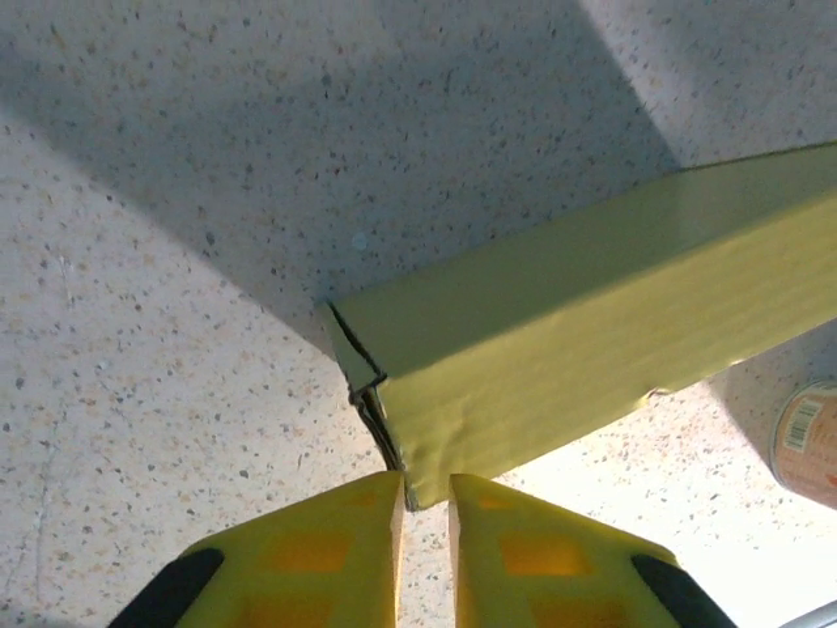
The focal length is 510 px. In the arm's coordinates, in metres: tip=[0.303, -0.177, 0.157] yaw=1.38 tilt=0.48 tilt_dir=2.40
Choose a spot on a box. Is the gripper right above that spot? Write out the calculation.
Box: at (492, 356)
Where the gripper would land: (404, 466)
Gap right in the picture ≈ 0.019 m
Gap up in the picture ≈ 0.024 m
Picture right, in the arm's axes = (cos(yaw), sin(yaw)) = (cos(1.38), sin(1.38)) = (0.190, 0.982)
Picture up, in the arm's axes = (-sin(yaw), cos(yaw)) = (-0.982, 0.190)
Move = gap right × picture right + gap up × picture up = 0.019 × (0.190, 0.982) + 0.024 × (-0.982, 0.190) = (-0.020, 0.023) m
New position = tip + move = (0.303, -0.177) + (-0.020, 0.023) = (0.283, -0.154) m
Distance to move = √((-0.020)² + 0.023²) = 0.030 m
Lined up (within 0.02 m)? 0.030 ≥ 0.02, so no
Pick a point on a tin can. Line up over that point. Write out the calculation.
Tin can: at (803, 448)
Where the gripper would land: (404, 466)
Gap right in the picture ≈ 0.248 m
Gap up in the picture ≈ -0.052 m, ignoring height (the point only appears above the landing spot because of the viewpoint)
Picture right, in the arm's axes = (cos(yaw), sin(yaw)) = (cos(1.38), sin(1.38)) = (0.190, 0.982)
Picture up, in the arm's axes = (-sin(yaw), cos(yaw)) = (-0.982, 0.190)
Move = gap right × picture right + gap up × picture up = 0.248 × (0.190, 0.982) + (-0.052) × (-0.982, 0.190) = (0.098, 0.234) m
New position = tip + move = (0.303, -0.177) + (0.098, 0.234) = (0.401, 0.057) m
Distance to move = √(0.098² + 0.234²) = 0.254 m
Lined up to begin with (within 0.02 m)? 0.254 ≥ 0.02, so no
